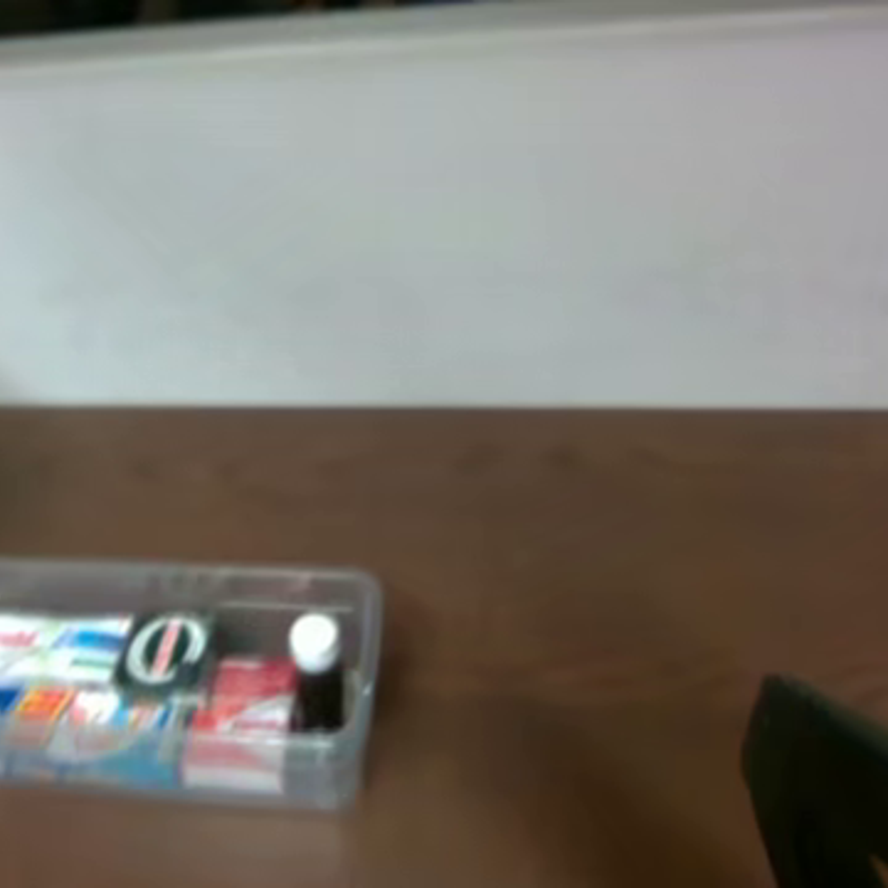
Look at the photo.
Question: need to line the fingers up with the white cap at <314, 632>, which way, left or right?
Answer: left

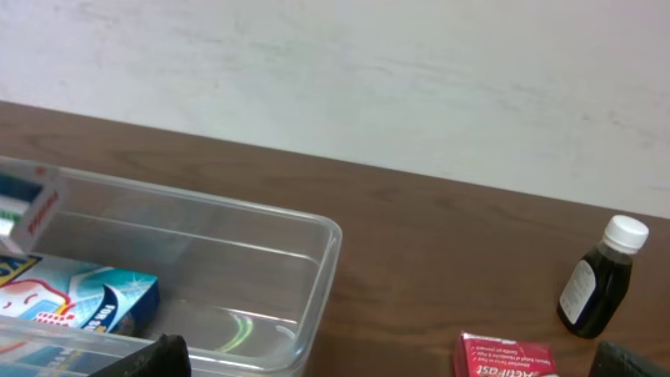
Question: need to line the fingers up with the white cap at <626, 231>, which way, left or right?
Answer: right

